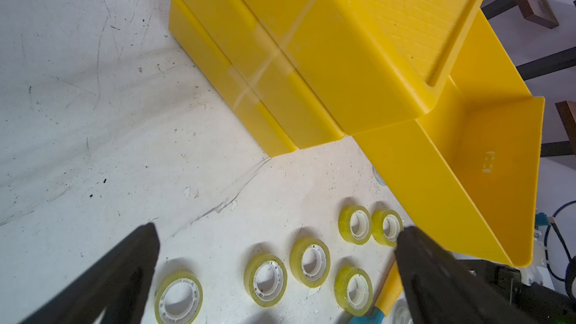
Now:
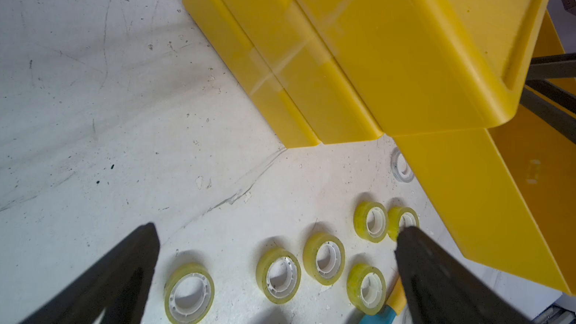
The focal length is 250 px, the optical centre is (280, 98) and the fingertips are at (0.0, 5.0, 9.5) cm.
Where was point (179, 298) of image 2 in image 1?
[169, 305]
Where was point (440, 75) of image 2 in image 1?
[374, 78]
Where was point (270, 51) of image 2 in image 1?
[245, 67]
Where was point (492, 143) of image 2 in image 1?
[424, 132]
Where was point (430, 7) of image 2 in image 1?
[357, 23]
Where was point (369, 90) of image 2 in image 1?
[327, 95]
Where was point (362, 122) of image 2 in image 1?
[326, 125]
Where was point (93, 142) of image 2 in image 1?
[87, 158]
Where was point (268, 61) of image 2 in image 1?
[245, 76]
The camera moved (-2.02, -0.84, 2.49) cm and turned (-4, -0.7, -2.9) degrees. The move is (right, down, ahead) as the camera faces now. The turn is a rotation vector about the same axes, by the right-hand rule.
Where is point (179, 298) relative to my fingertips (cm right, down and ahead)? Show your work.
In image 1: (169, 305)
Lens distortion: small
With the camera's turn undone = (169, 305) rotated by (4, 0.7, 2.9) degrees = (169, 271)
Disparity in y = 271 - 298 = -27 px
Pixels from centre = 271 - 98 = 173 px
Depth = (focal length * move down - pixels from centre * move ahead) / disparity = (250 * (-0.84) - 173 * 2.49) / (-27) = (-210 - 430.77) / (-27) = -640.77 / (-27) = 23.7 cm
Right of the camera: about -9.6 cm
Down from the camera: about 17.8 cm
From the fingertips = (right, down, depth) - fingertips = (-9.6, 17.8, 23.7) - (0.0, 5.0, 9.5) = (-9.6, 12.8, 14.2) cm
Is that point where the fingertips would close? no
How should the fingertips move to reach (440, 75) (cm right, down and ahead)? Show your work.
In image 1: (374, 78)
Lens distortion: small
With the camera's turn undone = (374, 78) rotated by (4, 0.7, 2.9) degrees = (380, 65)
Disparity in x = 380 - 440 = -60 px
Pixels from centre = 380 - 280 = 100 px
Depth = (focal length * move right - pixels from centre * move ahead) / disparity = (250 * (-2.02) - 100 * 2.49) / (-60) = (-505 - 249) / (-60) = -754 / (-60) = 12.6 cm
Right of the camera = (x - centre x) * depth / focal length = (440 - 280) * 12.6 / 250 = 8.1 cm
Down from the camera = (y - centre y) * depth / focal length = (75 - 98) * 12.6 / 250 = -1.2 cm
From the fingertips = (right, down, depth) - fingertips = (8.1, -1.2, 12.6) - (0.0, 5.0, 9.5) = (8.1, -6.2, 3.1) cm
Is that point where the fingertips would close? no
